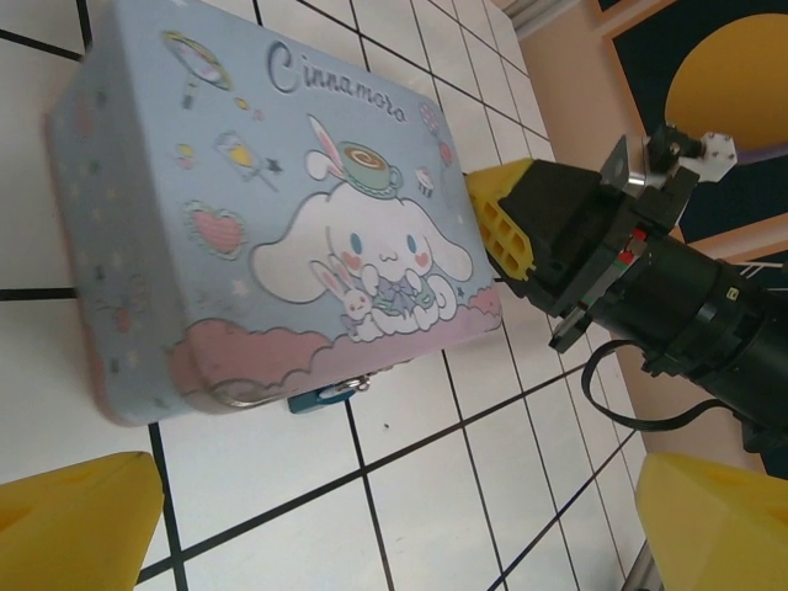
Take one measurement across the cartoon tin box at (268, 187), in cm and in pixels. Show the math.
Actual size ~ 18.0 cm
Edge pixels: (65, 226), (454, 152)
Apparent size = sqrt((454 - 65)**2 + (226 - 152)**2) = 396 px
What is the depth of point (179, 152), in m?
0.134
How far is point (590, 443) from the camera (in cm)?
48.3
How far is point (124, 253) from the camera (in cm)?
14.3
